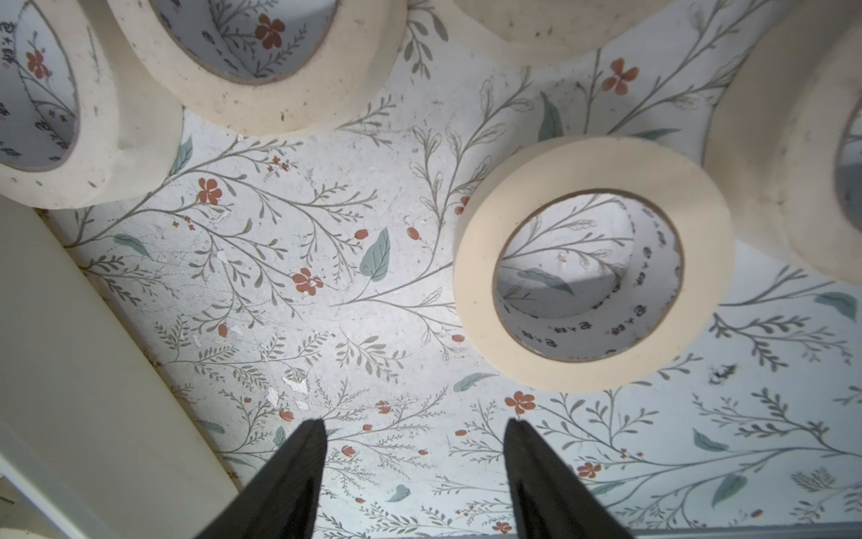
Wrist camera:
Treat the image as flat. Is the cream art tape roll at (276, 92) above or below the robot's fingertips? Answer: Above
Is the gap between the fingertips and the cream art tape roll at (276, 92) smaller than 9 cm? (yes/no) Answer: No
